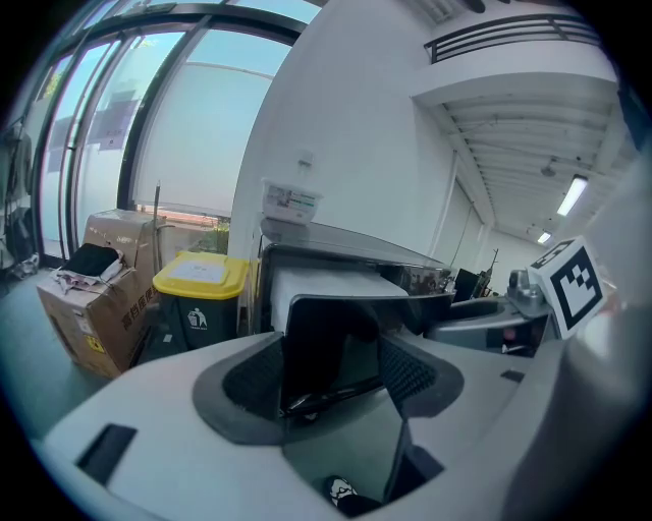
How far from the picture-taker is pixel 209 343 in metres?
0.573

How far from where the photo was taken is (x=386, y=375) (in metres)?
0.074

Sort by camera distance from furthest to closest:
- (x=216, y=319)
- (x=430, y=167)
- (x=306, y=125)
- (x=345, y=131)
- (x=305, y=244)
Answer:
(x=430, y=167), (x=345, y=131), (x=306, y=125), (x=216, y=319), (x=305, y=244)

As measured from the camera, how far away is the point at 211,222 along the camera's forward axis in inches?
35.73

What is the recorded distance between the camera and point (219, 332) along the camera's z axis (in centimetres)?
56.0

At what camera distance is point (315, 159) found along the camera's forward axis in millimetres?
901

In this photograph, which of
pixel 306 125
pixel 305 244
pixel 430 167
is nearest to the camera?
pixel 305 244

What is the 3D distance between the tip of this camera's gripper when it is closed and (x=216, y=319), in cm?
66.6

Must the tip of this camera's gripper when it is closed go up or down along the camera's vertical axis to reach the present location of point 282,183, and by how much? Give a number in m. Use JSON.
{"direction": "up", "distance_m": 0.236}

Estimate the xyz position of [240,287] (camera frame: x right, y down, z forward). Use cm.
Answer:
(-37.2, 12.2, 58.4)

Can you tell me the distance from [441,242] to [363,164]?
222.1 centimetres

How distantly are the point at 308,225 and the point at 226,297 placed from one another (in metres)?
0.415

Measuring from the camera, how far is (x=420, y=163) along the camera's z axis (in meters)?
1.329

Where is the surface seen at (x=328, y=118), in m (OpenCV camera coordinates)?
(-0.008, -0.946, 0.822)

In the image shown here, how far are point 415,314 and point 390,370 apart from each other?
0.200ft

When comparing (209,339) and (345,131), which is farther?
(345,131)

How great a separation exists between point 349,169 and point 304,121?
45.5 centimetres

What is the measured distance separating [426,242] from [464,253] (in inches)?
104.65

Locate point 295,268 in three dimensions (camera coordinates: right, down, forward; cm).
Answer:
(-3.1, 0.9, 13.8)

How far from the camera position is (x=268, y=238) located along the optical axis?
0.135m

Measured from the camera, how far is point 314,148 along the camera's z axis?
0.868 metres

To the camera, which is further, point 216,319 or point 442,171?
point 442,171

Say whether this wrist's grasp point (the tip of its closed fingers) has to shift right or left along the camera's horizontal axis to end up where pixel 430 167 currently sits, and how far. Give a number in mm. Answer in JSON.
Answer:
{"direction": "right", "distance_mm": 1146}

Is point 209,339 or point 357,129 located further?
point 357,129

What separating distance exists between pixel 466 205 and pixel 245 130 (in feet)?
12.793

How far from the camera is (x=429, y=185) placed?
150.9cm

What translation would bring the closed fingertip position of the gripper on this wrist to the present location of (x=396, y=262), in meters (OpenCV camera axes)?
(0.080, -0.049, 0.082)
